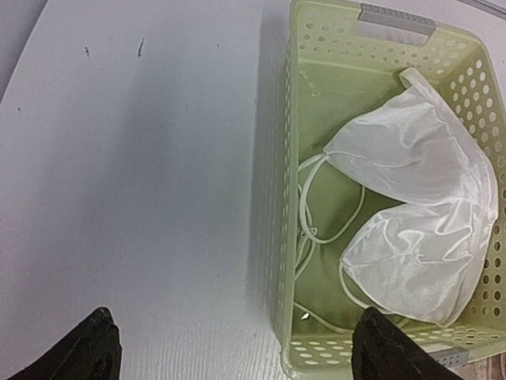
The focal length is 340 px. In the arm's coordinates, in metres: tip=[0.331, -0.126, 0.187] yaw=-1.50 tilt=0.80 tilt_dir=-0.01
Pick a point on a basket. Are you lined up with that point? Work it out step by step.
Basket: at (342, 70)
Spot straight below the gripper: (219, 295)
Gap right in the picture ~ 0.123 m
Gap up in the picture ~ 0.215 m
Picture right, in the arm's axes = (cos(yaw), sin(yaw)) = (cos(-1.50), sin(-1.50)) = (0.071, -0.997)
Picture up, in the arm's axes = (-sin(yaw), cos(yaw)) = (0.997, 0.071)
Move = gap right * picture right + gap up * picture up = 0.123 * (0.071, -0.997) + 0.215 * (0.997, 0.071) = (0.223, -0.107) m
Goal = tip + move = (0.331, -0.126) + (0.223, -0.107) = (0.554, -0.233) m
Distance to move = sqrt(0.223**2 + (-0.107)**2) = 0.247 m
Lined up (within 0.02 m)? 0.247 >= 0.02, so no
